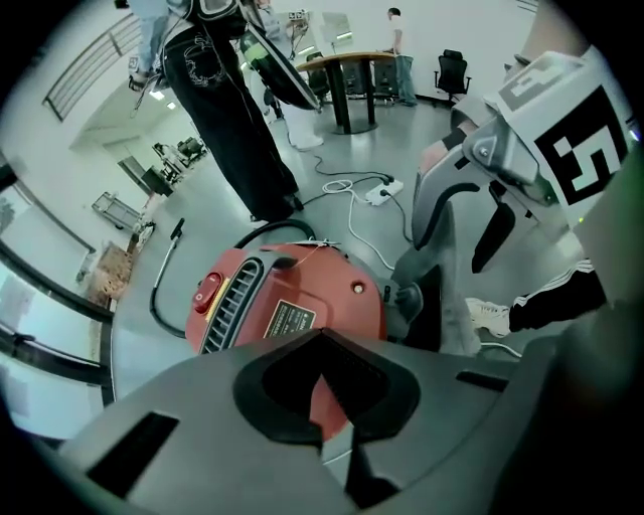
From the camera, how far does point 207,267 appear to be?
836mm

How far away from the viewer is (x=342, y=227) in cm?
75.2

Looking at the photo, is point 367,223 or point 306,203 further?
point 306,203

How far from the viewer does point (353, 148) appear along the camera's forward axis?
1207mm

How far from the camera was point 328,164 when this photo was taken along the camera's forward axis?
112.7 centimetres

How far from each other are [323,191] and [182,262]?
118.5 centimetres

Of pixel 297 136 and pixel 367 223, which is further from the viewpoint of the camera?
pixel 297 136

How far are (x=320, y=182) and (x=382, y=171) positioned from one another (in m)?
0.45

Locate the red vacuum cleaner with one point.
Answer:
[287, 301]

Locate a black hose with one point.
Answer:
(154, 312)

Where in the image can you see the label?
[292,321]

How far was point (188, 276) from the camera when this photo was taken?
33.06 inches

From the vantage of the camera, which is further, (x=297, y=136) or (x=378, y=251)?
(x=297, y=136)

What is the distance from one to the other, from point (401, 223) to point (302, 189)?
0.69m

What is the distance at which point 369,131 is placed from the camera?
139.1cm

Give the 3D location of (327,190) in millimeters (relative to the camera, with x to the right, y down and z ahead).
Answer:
(37, -425, 941)

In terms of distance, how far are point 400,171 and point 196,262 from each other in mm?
1554

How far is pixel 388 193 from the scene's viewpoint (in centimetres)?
76.5

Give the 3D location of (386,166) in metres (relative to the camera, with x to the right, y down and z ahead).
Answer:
(0.472, -0.653, 0.966)

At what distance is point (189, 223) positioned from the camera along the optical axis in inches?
48.20
